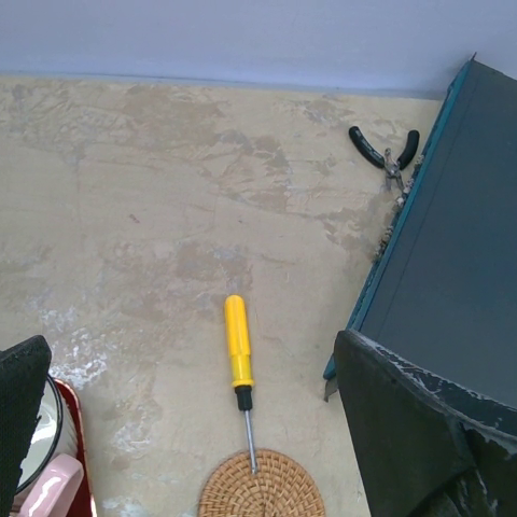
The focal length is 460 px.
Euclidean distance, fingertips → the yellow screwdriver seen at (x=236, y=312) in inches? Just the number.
10.2
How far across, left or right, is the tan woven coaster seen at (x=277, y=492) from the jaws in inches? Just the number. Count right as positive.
+2.1
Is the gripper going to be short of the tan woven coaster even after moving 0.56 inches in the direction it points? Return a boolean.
True
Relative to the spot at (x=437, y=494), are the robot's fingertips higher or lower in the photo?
Higher
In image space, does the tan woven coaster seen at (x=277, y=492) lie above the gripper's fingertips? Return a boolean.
False
